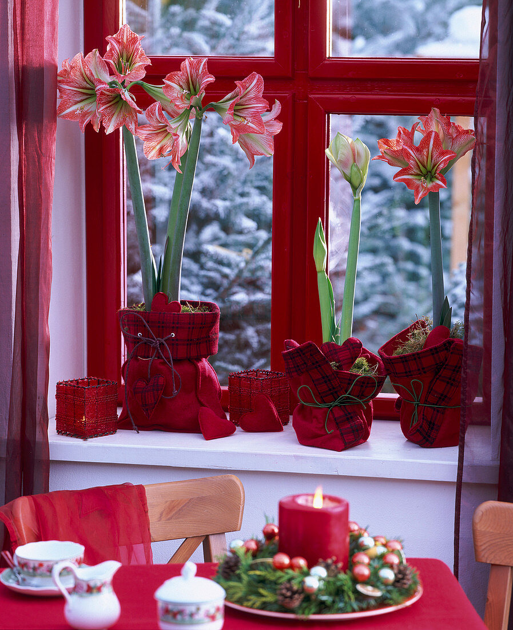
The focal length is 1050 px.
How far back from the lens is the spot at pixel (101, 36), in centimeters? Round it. 201cm or so.
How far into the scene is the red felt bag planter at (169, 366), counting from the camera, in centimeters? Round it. Maybe 184cm.
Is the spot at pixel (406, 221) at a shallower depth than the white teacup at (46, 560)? no
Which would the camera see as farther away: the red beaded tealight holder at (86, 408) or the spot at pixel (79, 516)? Looks like the red beaded tealight holder at (86, 408).
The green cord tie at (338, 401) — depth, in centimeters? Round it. Close to 176cm.
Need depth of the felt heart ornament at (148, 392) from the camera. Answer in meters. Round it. 1.83m or so.
